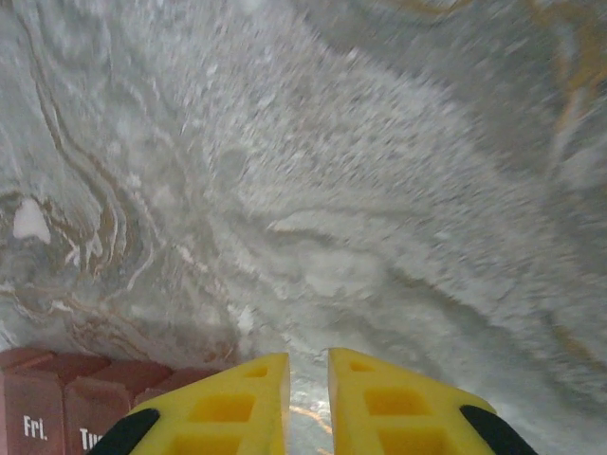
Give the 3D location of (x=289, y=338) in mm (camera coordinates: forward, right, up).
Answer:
(119, -5, -36)

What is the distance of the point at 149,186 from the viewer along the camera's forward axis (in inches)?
5.25

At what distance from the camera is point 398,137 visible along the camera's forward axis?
0.105 metres

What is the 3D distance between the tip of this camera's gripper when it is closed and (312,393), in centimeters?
3.0

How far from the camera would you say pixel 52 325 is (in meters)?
0.153

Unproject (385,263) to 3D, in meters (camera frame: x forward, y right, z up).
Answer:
(0.108, 0.024, -0.010)

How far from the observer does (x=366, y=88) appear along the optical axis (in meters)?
0.107

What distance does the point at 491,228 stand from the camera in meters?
0.099

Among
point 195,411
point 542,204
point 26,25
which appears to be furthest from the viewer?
point 26,25

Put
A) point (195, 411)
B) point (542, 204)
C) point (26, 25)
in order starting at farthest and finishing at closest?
point (26, 25) > point (542, 204) > point (195, 411)

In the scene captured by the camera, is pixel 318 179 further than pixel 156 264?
No

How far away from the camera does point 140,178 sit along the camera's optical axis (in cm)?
13.4

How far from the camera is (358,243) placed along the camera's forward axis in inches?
4.35

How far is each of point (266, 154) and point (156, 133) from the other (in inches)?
1.74

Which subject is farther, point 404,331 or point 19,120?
point 19,120

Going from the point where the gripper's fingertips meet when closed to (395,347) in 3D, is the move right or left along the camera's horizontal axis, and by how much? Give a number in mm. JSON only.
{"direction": "right", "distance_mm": 26}

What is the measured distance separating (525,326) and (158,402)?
9.1cm

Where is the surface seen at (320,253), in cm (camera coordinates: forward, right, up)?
(11.5, 0.5, -0.8)

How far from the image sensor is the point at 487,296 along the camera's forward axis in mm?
100

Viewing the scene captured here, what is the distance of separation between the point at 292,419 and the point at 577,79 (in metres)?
0.126

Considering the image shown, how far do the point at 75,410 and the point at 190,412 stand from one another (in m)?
0.084

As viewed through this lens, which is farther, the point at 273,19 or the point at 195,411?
the point at 273,19

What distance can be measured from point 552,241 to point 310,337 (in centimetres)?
7.3

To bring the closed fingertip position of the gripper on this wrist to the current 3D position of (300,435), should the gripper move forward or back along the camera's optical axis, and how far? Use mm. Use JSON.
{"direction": "forward", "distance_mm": 27}

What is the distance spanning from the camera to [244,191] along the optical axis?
0.122 metres

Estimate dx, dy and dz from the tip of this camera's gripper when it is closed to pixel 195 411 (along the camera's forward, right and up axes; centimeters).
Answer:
(-2.7, -2.1, 0.2)

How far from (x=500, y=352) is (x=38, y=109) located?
0.187 metres
